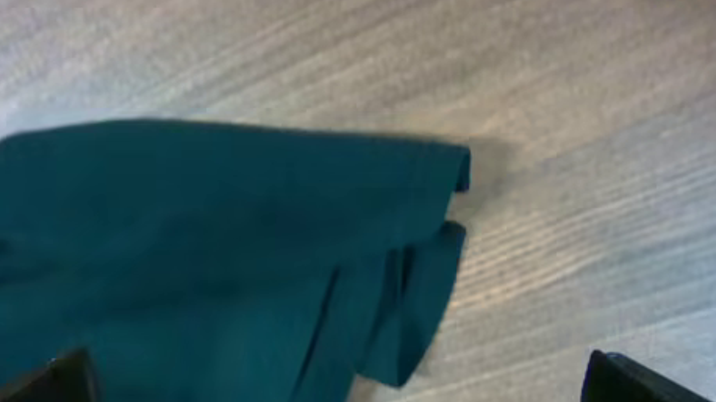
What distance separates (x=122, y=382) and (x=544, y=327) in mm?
203

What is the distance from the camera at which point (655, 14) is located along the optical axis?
0.22 m

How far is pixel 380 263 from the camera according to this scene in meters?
0.23

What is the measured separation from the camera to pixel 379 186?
228 mm

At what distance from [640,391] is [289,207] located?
18.6 cm

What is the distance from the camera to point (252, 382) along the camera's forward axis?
0.23m

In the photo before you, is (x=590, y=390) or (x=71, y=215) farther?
(x=71, y=215)

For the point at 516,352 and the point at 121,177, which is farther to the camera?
the point at 121,177

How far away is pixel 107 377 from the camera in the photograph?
25.2 centimetres

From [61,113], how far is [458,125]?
9.09 inches

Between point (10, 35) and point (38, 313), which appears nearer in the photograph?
point (38, 313)

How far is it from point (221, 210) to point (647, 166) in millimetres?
197

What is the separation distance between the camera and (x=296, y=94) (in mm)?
260

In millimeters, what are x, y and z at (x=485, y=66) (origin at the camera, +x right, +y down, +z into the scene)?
(60, -63, 237)

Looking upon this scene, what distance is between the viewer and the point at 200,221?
253 mm

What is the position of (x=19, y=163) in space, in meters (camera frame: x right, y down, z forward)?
(-0.181, -0.020, 0.266)

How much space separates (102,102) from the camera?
0.29 m

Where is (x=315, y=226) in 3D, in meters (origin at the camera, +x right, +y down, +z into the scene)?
(-0.021, 0.012, 0.242)

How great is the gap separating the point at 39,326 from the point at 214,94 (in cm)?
14.8

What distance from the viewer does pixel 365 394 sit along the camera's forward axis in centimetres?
24.1

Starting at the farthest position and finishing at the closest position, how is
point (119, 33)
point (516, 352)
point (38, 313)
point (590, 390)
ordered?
1. point (119, 33)
2. point (38, 313)
3. point (516, 352)
4. point (590, 390)

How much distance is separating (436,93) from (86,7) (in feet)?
0.71

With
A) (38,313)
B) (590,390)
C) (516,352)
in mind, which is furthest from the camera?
(38,313)
